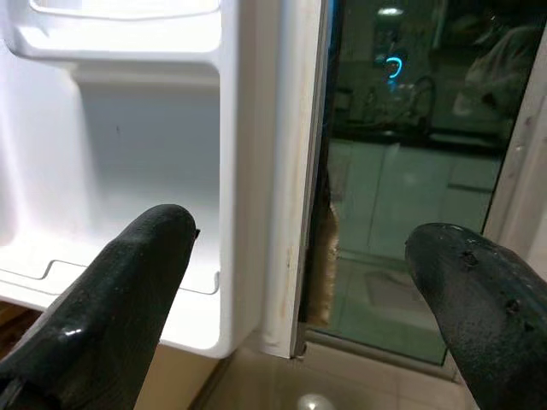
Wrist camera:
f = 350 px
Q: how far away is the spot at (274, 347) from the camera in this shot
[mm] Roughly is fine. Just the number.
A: 333
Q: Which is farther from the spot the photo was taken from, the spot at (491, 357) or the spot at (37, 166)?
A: spot at (37, 166)
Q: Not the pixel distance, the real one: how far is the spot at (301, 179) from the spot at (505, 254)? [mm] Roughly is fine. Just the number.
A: 212
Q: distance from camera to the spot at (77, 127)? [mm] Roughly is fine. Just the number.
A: 318
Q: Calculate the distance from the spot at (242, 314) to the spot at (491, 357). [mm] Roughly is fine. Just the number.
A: 240
